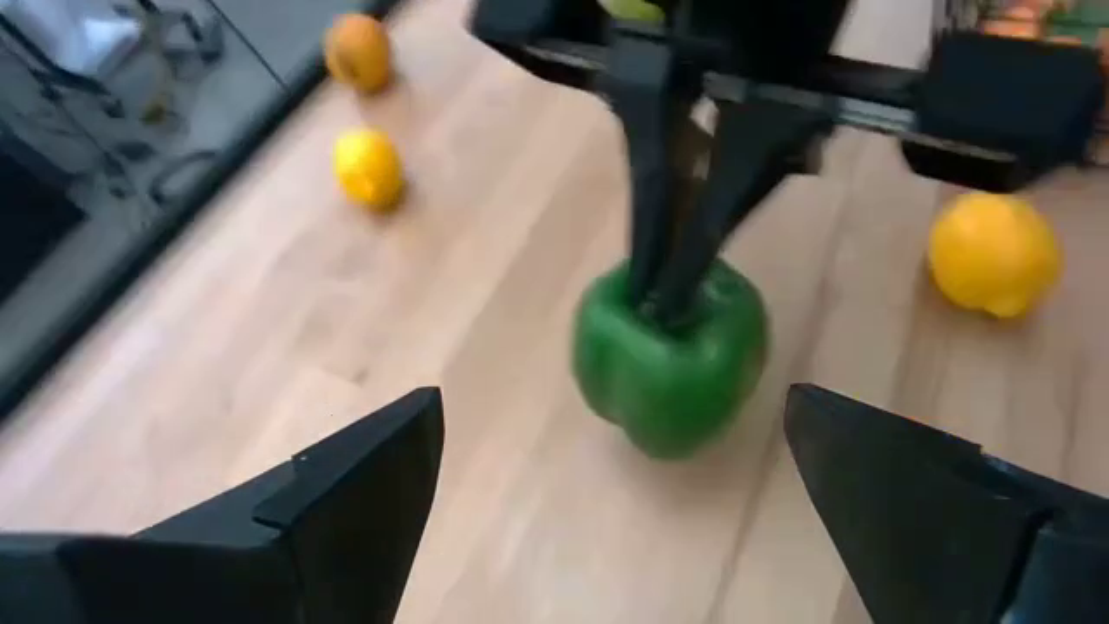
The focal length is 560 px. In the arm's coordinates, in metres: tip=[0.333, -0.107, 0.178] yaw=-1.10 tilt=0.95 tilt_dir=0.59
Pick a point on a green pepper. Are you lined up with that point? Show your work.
Green pepper: pixel (667, 380)
Where the gripper would land if it went straight down: (649, 577)
Gap right in the image ≈ 0.015 m
Gap up in the image ≈ 0.049 m
Image right, in the arm's axes = (cos(yaw), sin(yaw)) = (cos(-1.10), sin(-1.10)) = (0.454, -0.891)
Image up, in the arm's axes = (-sin(yaw), cos(yaw)) = (0.891, 0.454)
Move = gap right × image right + gap up × image up = 0.015 × (0.454, -0.891) + 0.049 × (0.891, 0.454) = (0.050, 0.009) m
Goal = tip + move = (0.333, -0.107) + (0.050, 0.009) = (0.383, -0.098) m
Length of the move = √(0.050² + 0.009²) = 0.051 m
Lined up (within 0.02 m)? 0.051 ≥ 0.02, so no
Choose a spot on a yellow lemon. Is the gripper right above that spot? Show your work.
Yellow lemon: pixel (995, 259)
Where the gripper would land if it went straight down: (649, 577)
Gap right in the image ≈ 0.174 m
Gap up in the image ≈ 0.124 m
Image right, in the arm's axes = (cos(yaw), sin(yaw)) = (cos(-1.10), sin(-1.10)) = (0.454, -0.891)
Image up, in the arm's axes = (-sin(yaw), cos(yaw)) = (0.891, 0.454)
Move = gap right × image right + gap up × image up = 0.174 × (0.454, -0.891) + 0.124 × (0.891, 0.454) = (0.189, -0.099) m
Goal = tip + move = (0.333, -0.107) + (0.189, -0.099) = (0.522, -0.206) m
Length of the move = √(0.189² + (-0.099)²) = 0.213 m
Lined up (within 0.02 m)? 0.213 ≥ 0.02, so no
